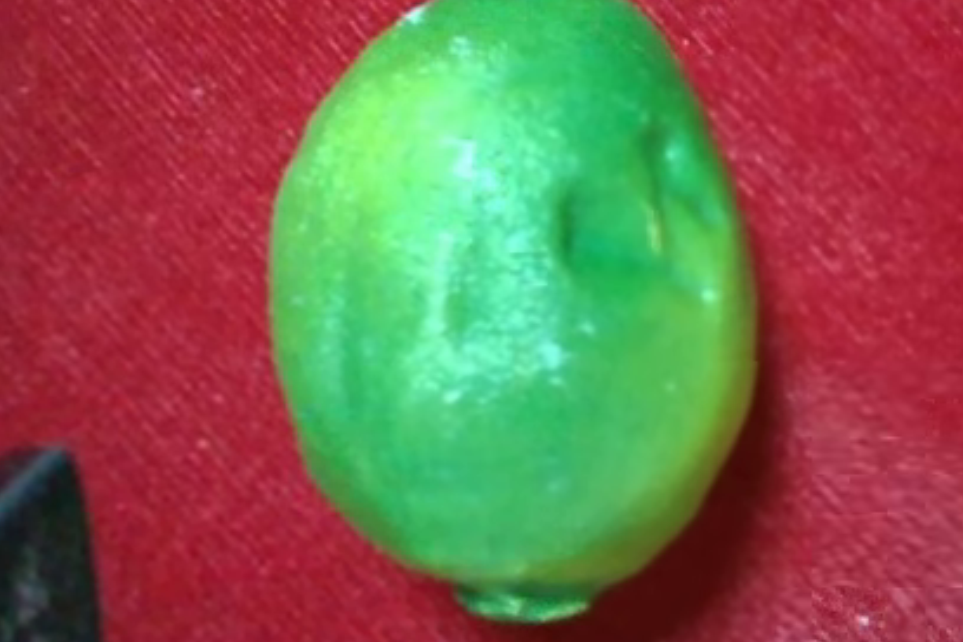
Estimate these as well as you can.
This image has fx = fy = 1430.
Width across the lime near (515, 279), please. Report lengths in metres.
Roughly 0.060 metres
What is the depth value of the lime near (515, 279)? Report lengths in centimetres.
Roughly 16.3 centimetres
